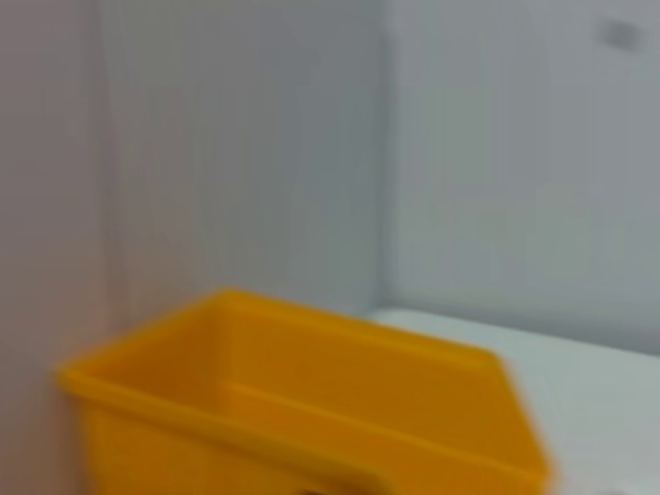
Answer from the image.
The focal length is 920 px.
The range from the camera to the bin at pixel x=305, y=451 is 39.9 centimetres.
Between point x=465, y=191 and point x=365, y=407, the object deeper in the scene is point x=465, y=191.
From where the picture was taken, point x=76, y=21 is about 45.8 centimetres away.
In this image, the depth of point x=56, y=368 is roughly 47.3 centimetres.
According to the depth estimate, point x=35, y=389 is 46.2 centimetres from the camera.
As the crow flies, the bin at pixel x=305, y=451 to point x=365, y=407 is 14.1 centimetres.
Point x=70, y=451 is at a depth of 49.0 centimetres.
